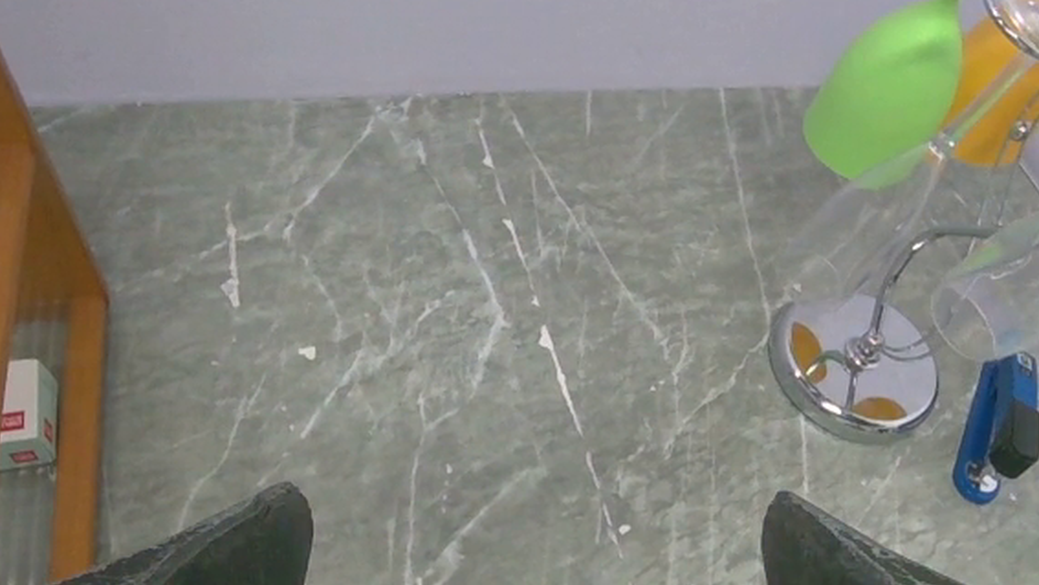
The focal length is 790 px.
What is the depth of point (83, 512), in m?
0.460
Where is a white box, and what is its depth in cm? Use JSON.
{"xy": [28, 424], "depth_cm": 45.1}
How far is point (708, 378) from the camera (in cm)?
63.3
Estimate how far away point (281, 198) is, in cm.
63.6
